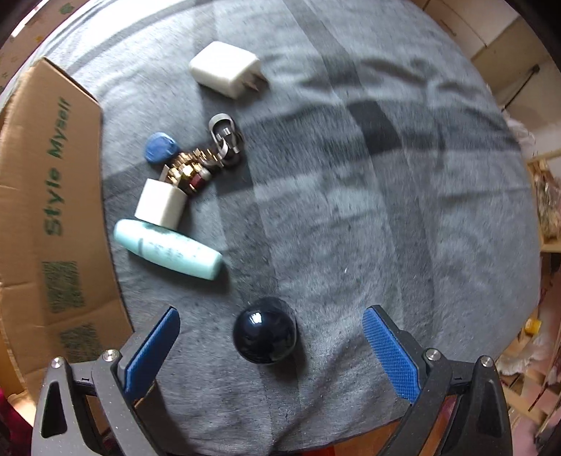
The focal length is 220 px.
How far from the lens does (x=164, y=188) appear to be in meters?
0.14

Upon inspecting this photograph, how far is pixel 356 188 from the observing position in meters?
0.15

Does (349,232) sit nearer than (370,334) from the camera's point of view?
No

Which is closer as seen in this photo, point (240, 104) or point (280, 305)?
point (280, 305)

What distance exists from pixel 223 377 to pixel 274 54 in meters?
0.28

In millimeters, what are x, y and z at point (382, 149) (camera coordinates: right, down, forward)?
(77, -60, 150)

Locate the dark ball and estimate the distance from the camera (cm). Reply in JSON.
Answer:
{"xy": [265, 330], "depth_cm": 11.2}

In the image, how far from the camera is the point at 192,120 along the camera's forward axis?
0.16 meters

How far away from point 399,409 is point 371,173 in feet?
0.70

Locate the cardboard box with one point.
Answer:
[48,194]

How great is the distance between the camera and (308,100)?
0.16 meters

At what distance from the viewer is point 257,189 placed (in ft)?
0.50

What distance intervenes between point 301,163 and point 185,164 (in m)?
0.09

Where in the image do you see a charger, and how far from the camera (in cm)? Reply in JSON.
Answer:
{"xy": [224, 69], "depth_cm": 14.2}

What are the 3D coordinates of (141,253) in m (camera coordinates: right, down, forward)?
(-0.096, 0.016, 0.133)

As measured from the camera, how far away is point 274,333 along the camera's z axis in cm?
11.2

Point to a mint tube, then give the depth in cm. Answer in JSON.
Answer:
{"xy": [168, 248], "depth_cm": 13.2}

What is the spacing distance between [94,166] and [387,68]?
28.9 centimetres

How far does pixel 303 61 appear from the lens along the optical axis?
160mm

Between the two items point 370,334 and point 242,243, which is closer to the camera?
point 370,334

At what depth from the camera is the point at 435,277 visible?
5.61 inches
